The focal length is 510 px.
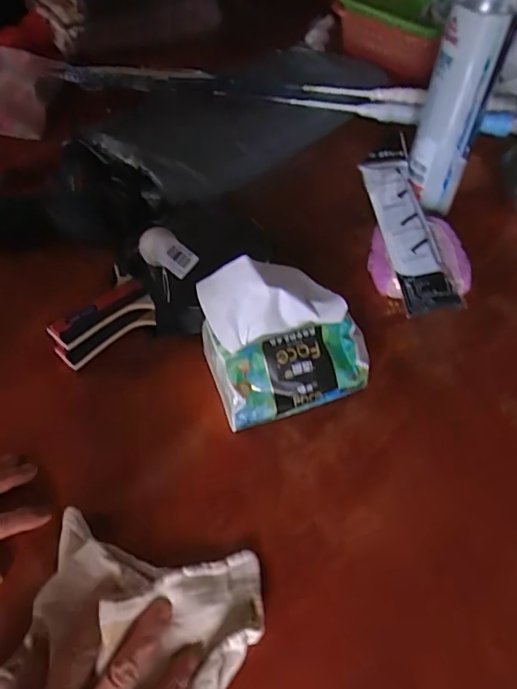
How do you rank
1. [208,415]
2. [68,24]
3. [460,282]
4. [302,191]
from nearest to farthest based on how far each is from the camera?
[208,415], [460,282], [302,191], [68,24]

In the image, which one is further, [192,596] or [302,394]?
[302,394]

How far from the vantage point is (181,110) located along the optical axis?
75.6cm

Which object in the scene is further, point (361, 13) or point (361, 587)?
point (361, 13)

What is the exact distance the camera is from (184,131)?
0.843m

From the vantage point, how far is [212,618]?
0.366 meters

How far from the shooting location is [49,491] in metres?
0.421

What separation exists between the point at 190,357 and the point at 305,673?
283 mm

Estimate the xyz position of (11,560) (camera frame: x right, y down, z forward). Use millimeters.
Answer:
(-192, 167, 396)

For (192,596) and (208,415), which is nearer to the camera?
(192,596)

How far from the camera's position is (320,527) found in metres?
0.415

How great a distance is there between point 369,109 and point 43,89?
489 millimetres

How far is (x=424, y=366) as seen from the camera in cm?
50.8

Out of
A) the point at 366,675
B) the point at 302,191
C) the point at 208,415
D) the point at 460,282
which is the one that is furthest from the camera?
the point at 302,191

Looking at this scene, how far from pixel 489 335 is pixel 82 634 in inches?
17.82

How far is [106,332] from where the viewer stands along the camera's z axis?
0.501 m

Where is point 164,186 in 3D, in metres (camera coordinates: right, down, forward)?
(-0.116, -0.195, 0.629)

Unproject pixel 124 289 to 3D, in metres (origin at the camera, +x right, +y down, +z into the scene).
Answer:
(-0.134, -0.055, 0.511)

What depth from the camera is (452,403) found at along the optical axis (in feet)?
1.592

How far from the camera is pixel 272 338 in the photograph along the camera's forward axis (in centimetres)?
44.5

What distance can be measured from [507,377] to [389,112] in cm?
43.9

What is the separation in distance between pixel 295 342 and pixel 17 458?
259mm

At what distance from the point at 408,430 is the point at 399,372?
0.209 feet
